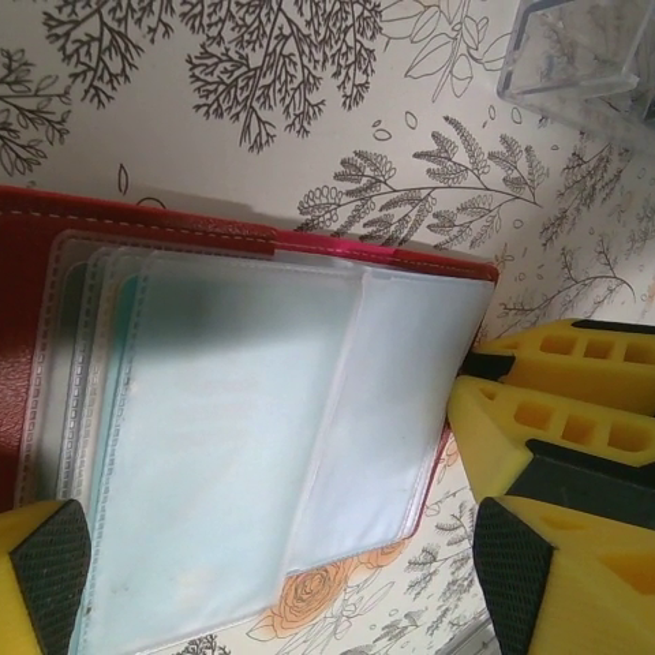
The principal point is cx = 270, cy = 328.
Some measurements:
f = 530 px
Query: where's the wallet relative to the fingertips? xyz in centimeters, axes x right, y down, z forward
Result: -1.0, -2.2, 1.8
